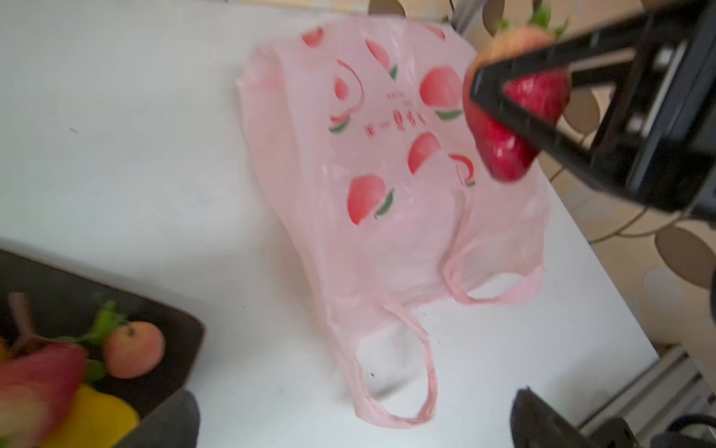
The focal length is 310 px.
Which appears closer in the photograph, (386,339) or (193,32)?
(386,339)

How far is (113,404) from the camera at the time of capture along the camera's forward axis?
212 millimetres

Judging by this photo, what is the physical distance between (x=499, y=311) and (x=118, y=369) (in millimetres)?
405

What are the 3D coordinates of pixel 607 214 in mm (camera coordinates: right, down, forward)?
(448, -15, 561)

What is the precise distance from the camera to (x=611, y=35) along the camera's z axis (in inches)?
4.82

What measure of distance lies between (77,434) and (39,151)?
10.54 inches

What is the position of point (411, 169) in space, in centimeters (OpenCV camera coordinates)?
(6.4, -5.9, 37.4)

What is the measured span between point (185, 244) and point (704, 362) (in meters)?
0.75

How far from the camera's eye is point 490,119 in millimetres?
163

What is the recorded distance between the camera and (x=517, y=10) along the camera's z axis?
2.122 feet

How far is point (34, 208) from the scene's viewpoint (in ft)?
0.96

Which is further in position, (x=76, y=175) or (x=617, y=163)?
(x=76, y=175)

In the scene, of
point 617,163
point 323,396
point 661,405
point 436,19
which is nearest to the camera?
point 617,163

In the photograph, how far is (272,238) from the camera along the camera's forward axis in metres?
0.35

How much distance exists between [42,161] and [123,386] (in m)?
0.23

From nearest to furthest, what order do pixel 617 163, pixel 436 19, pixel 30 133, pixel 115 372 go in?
1. pixel 617 163
2. pixel 115 372
3. pixel 30 133
4. pixel 436 19

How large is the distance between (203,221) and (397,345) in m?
0.25

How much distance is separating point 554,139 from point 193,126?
1.269 ft

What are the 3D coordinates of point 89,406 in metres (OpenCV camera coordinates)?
(-0.178, 0.113, 0.204)

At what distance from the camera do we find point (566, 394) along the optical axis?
0.39 m

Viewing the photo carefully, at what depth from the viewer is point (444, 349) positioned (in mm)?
361

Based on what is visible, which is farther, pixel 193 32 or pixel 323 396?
pixel 193 32

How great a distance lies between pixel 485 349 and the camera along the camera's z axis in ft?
1.24
